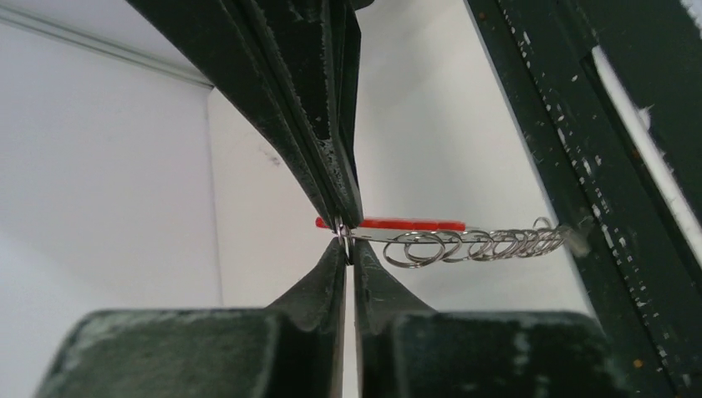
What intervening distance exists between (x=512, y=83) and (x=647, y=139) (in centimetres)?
14.0

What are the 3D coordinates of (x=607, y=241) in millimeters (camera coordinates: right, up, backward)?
(224, -37, -309)

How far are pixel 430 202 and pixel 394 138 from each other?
0.110 meters

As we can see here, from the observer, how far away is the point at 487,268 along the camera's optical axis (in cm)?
38.7

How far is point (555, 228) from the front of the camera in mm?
337

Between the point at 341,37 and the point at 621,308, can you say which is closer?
the point at 341,37

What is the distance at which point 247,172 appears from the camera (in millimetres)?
783

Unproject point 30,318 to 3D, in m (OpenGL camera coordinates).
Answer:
(-0.523, -0.196, -0.584)

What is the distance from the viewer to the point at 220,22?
81mm

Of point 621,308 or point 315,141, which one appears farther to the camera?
point 621,308

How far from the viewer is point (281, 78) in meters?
0.094

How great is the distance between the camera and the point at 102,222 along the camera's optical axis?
70.7 centimetres

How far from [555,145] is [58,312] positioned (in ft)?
2.582

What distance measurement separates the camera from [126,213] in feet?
2.446

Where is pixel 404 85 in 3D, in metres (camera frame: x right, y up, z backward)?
(0.075, 0.156, -0.495)

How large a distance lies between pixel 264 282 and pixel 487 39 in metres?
0.551

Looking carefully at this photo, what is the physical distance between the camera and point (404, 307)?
0.078 m

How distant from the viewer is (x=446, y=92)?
1.465ft

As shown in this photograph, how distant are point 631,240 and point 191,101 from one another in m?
0.986

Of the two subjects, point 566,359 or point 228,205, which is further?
point 228,205

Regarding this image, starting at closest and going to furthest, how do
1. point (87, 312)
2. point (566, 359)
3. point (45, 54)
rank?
1. point (566, 359)
2. point (87, 312)
3. point (45, 54)

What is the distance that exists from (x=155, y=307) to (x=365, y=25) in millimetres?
659

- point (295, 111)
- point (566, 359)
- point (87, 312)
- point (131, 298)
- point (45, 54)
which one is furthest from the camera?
point (45, 54)
